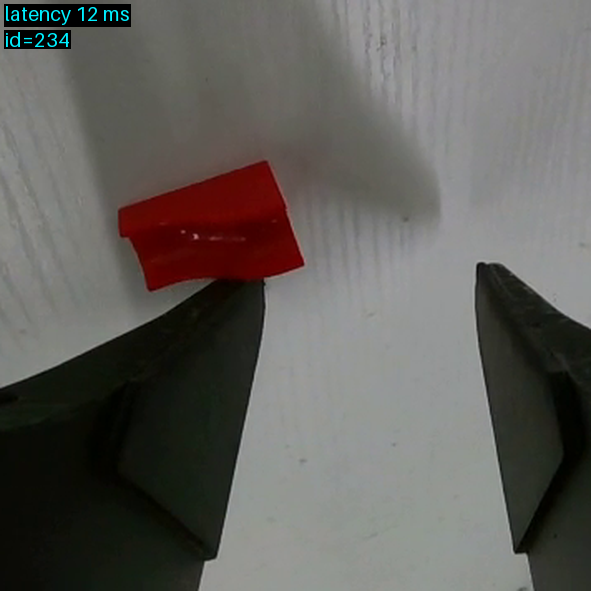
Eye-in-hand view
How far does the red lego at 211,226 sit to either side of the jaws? Measured sideways from the fingers, the position of the red lego at 211,226 is 29 mm left.
